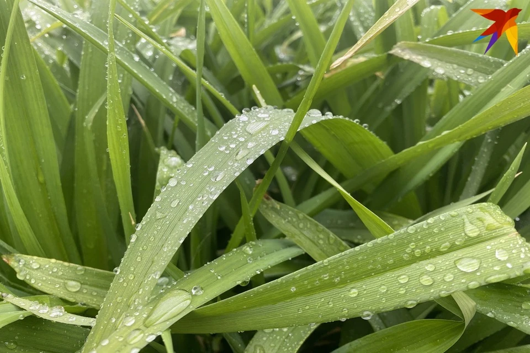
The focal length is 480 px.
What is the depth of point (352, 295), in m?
0.128
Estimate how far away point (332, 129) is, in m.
0.175
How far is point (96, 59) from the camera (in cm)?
18.9
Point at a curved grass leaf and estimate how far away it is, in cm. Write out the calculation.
Pixel: (449, 62)
Edge pixels: (393, 48), (496, 70)
Size in the image = sqrt((496 - 393)^2 + (70 - 48)^2) = 105 px
Actual size: about 4.2 cm
Distance from the camera = focal length * actual size / size in the image = 480 * 4.2 / 105 = 19.2 cm
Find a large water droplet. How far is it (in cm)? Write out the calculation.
Pixel: (168, 307)
Edge pixels: (144, 324), (189, 293)
Size in the image = sqrt((189 - 144)^2 + (324 - 293)^2) = 55 px
Actual size: about 1.5 cm
Distance from the camera = focal length * actual size / size in the image = 480 * 1.5 / 55 = 13.1 cm
